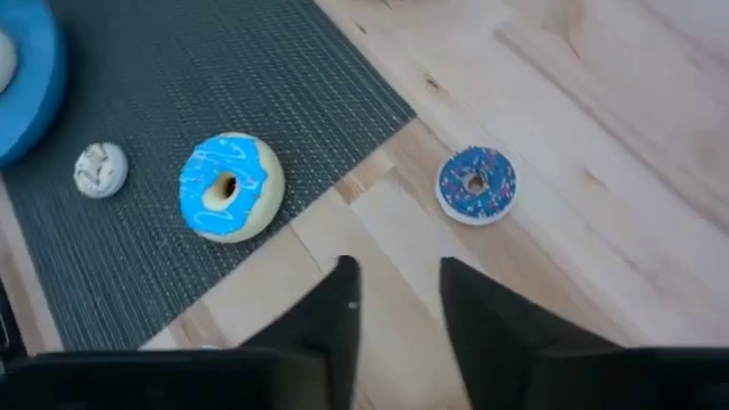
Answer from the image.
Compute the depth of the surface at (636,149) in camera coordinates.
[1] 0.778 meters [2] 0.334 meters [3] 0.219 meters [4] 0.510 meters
[3]
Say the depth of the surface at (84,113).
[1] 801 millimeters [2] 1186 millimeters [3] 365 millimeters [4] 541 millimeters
[3]
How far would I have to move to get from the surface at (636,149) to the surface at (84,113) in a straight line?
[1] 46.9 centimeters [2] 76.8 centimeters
[1]
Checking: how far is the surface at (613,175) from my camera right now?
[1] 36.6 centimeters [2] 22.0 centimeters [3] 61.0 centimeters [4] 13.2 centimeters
[2]
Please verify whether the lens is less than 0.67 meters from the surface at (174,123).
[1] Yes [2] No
[1]
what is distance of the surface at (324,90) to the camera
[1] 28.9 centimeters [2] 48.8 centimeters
[1]
